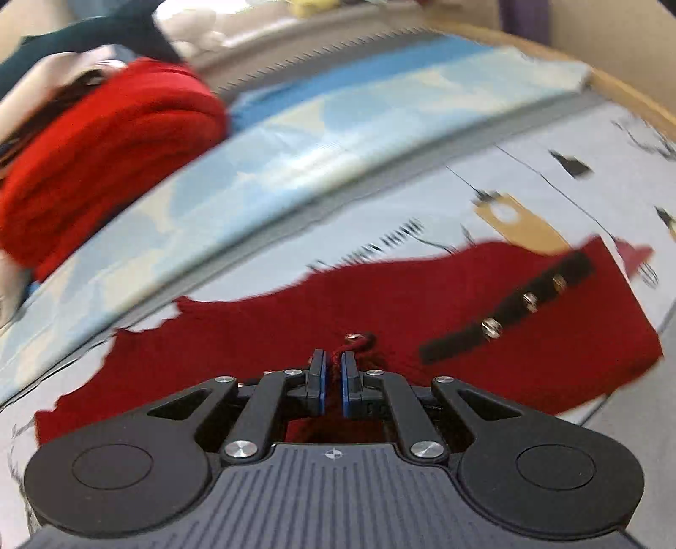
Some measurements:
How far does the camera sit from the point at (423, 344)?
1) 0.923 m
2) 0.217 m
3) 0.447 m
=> 2
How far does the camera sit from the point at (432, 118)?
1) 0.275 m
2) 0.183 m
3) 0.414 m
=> 3
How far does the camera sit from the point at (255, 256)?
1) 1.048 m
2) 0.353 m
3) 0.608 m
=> 2
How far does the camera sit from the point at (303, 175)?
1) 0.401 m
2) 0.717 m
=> 1
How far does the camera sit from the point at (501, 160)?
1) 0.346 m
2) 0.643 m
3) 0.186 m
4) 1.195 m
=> 1
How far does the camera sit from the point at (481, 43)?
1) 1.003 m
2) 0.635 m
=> 2
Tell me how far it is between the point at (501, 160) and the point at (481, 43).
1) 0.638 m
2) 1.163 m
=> 1
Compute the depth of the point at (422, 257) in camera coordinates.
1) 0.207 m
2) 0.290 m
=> 2
